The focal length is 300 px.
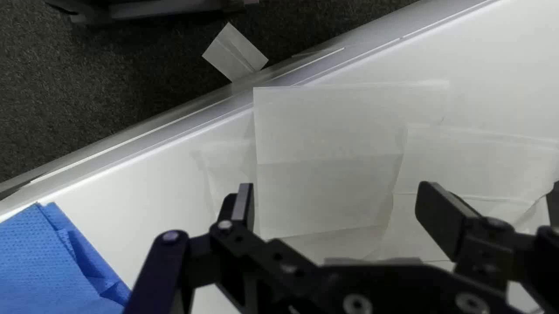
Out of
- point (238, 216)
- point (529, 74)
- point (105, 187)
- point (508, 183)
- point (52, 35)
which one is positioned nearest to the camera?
point (238, 216)

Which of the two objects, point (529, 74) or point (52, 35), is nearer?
point (529, 74)

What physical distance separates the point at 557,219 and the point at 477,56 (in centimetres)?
24.1

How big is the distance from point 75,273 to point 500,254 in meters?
0.34

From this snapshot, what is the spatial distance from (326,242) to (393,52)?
0.21 meters

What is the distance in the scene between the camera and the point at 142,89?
1.11m

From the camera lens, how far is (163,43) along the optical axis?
1080mm

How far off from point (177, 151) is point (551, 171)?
42.6cm

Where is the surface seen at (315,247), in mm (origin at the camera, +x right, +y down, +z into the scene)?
(45, 101, 333)

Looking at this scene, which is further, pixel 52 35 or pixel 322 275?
pixel 52 35

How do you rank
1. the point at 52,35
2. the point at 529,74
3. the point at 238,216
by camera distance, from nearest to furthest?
the point at 238,216 < the point at 529,74 < the point at 52,35

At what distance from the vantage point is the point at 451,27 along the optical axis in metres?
0.29

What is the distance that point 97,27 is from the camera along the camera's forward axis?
103.8 cm

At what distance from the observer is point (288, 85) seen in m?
0.30

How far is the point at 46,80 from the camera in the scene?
1062 mm

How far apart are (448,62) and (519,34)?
77 mm

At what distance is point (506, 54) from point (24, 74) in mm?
1351

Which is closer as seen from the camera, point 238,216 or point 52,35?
point 238,216

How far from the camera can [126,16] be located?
3.203 feet

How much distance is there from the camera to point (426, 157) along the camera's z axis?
32.3cm

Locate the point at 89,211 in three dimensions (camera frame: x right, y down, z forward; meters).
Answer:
(-0.182, 0.054, 0.293)

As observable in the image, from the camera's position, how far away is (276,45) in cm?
113.6

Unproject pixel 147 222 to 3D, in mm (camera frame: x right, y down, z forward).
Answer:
(-130, 67, 305)
